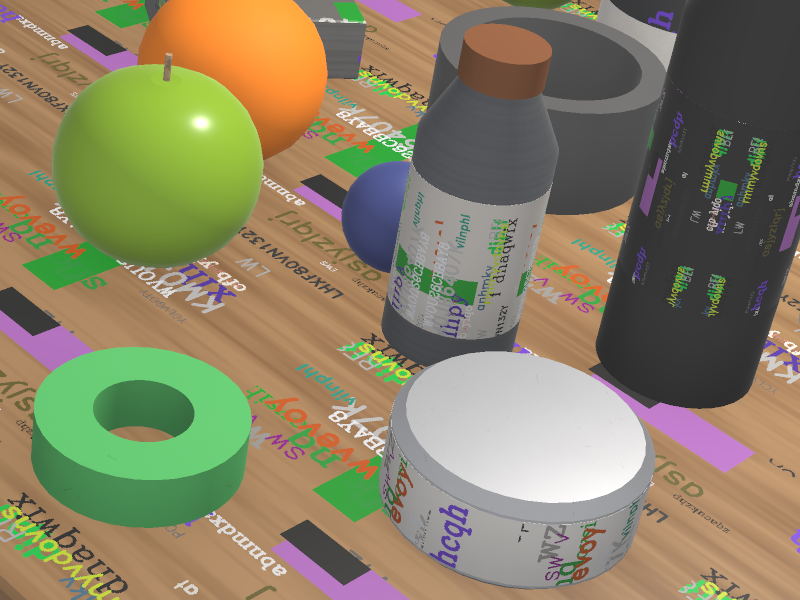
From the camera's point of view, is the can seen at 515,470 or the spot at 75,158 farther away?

the spot at 75,158

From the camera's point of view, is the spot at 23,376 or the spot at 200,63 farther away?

the spot at 200,63

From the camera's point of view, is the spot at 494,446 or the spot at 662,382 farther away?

the spot at 662,382

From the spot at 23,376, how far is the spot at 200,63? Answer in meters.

0.158 m

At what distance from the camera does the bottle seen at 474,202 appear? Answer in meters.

0.617 m

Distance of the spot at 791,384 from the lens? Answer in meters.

0.684 m

